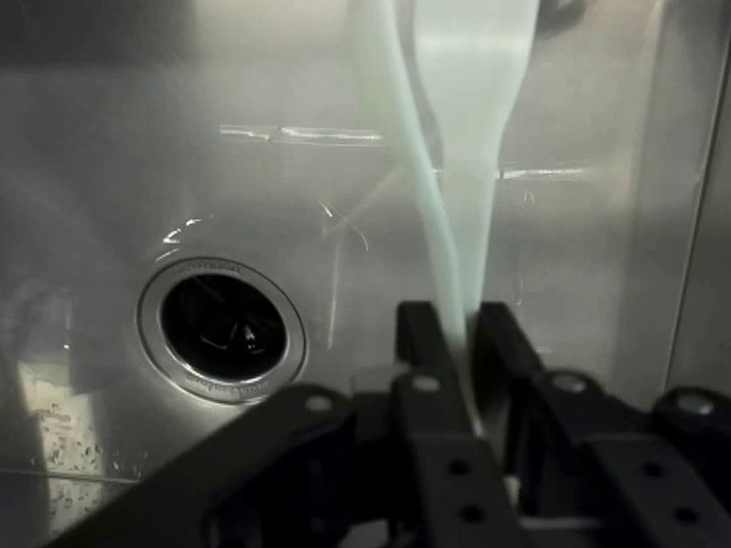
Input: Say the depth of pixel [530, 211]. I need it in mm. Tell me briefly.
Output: The range from the camera to pixel [530, 211] is 433 millimeters.
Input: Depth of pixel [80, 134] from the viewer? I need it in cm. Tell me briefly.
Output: The depth of pixel [80, 134] is 44.5 centimeters.
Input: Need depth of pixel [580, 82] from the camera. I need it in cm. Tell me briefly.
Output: The camera is separated from pixel [580, 82] by 39.4 centimeters.
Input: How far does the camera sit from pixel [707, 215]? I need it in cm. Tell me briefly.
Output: Pixel [707, 215] is at a depth of 40.5 centimeters.
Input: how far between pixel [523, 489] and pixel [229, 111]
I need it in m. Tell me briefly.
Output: A straight line from pixel [523, 489] to pixel [229, 111] would be 0.336 meters long.
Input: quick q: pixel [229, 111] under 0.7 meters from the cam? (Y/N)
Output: Y
